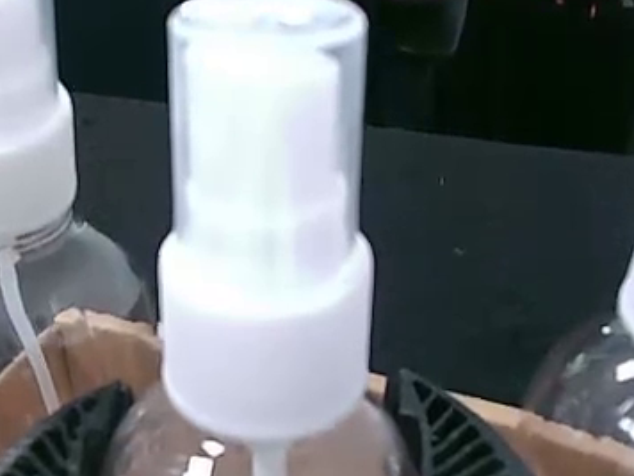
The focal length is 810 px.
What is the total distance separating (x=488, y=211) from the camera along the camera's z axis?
287mm

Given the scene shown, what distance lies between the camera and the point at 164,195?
0.955 ft

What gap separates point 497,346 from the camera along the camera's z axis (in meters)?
0.237

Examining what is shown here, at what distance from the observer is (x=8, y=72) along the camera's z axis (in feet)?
0.348

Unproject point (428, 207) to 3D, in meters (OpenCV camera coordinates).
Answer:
(0.039, -0.010, 0.287)

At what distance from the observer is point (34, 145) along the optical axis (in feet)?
0.378

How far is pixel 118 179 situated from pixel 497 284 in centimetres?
14.1

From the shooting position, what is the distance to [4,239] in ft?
0.406

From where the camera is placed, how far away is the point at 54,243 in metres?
0.129

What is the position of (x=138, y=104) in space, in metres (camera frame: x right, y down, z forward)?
(-0.076, -0.057, 0.342)

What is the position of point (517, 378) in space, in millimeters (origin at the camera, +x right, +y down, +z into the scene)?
(55, 39, 228)

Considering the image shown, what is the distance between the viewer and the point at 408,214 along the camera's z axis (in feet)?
0.932

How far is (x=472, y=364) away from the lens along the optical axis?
0.761 feet
